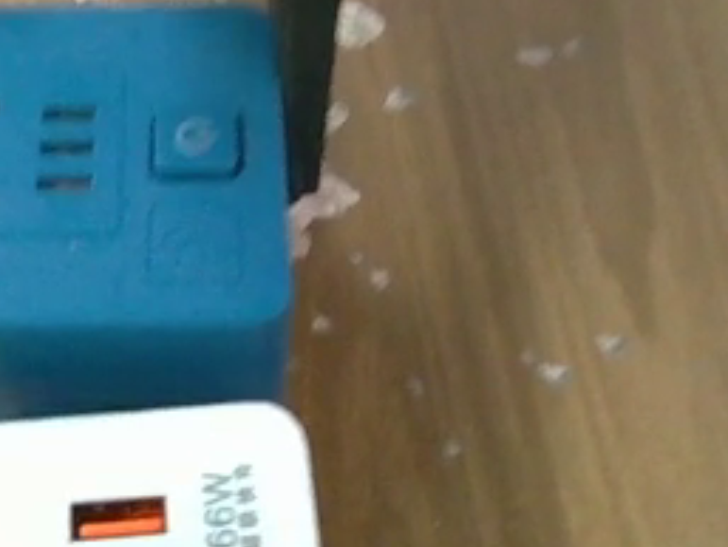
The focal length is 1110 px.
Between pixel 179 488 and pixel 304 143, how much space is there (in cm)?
6.0

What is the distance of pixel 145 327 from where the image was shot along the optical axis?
14.5 centimetres

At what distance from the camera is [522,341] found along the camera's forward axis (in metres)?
0.251

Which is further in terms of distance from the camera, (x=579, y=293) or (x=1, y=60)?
(x=579, y=293)

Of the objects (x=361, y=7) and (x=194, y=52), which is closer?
(x=194, y=52)

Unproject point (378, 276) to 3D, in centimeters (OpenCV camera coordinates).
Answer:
(0.3, 0.0, 25.7)

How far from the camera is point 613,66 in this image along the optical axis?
29.5 cm

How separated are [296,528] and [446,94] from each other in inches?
6.54

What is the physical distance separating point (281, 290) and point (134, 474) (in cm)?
3.1

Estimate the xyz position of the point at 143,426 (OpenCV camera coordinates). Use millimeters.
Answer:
(-30, 20, 148)

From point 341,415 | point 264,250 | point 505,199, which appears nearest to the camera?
point 264,250

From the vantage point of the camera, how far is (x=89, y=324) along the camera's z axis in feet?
0.472

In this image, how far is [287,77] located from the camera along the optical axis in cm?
17.0

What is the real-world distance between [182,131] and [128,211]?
0.051ft

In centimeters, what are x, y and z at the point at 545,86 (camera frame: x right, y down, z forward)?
(4.6, -4.8, 29.0)

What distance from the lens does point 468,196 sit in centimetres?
27.0

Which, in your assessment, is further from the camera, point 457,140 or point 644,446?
point 457,140

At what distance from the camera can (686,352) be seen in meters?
0.253

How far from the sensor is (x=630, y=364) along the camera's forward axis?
0.250 m

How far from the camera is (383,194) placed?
0.883 feet

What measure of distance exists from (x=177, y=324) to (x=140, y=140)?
3.1 centimetres

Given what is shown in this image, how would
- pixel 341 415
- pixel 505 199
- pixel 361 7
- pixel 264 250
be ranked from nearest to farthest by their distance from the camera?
1. pixel 264 250
2. pixel 341 415
3. pixel 505 199
4. pixel 361 7

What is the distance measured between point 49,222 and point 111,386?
0.025m
